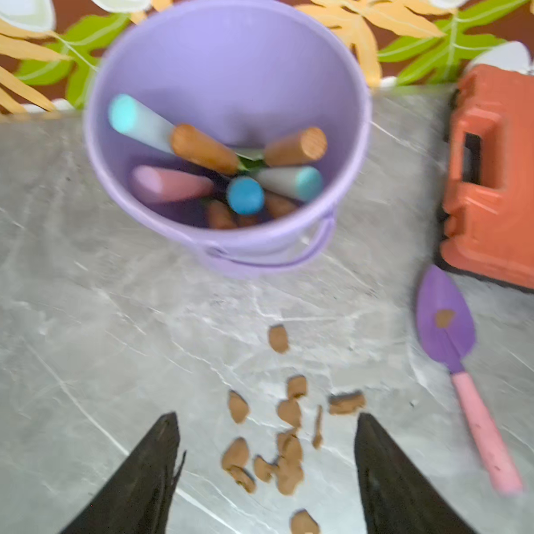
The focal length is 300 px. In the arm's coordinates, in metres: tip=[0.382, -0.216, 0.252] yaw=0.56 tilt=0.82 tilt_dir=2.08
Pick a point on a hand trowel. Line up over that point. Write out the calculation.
Hand trowel: at (458, 351)
Spot straight below the gripper: (252, 395)
Offset right in the picture ≈ 0.233 m
Offset up in the picture ≈ 0.042 m
Picture right, in the arm's axes = (cos(yaw), sin(yaw)) = (cos(0.56), sin(0.56)) = (0.847, 0.531)
Picture up, in the arm's axes = (-sin(yaw), cos(yaw)) = (-0.531, 0.847)
Move = offset right × picture right + offset up × picture up = 0.233 × (0.847, 0.531) + 0.042 × (-0.531, 0.847) = (0.175, 0.159) m
Target = tip + move = (0.382, -0.216) + (0.175, 0.159) = (0.557, -0.057) m
Distance to move = √(0.175² + 0.159²) = 0.236 m
Lined up before moving (within 0.02 m)? 0.236 ≥ 0.02, so no
